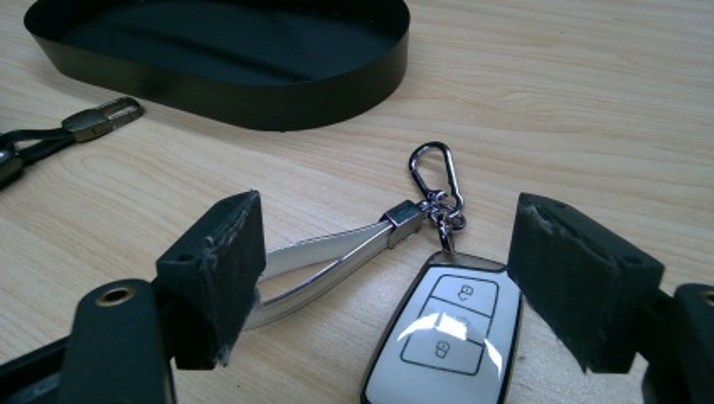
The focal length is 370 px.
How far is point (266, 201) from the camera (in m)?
0.176
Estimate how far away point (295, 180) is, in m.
0.184
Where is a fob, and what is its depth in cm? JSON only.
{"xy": [442, 359], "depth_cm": 11.0}
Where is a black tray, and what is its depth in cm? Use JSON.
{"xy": [283, 64], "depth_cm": 25.3}
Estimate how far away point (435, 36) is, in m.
0.278
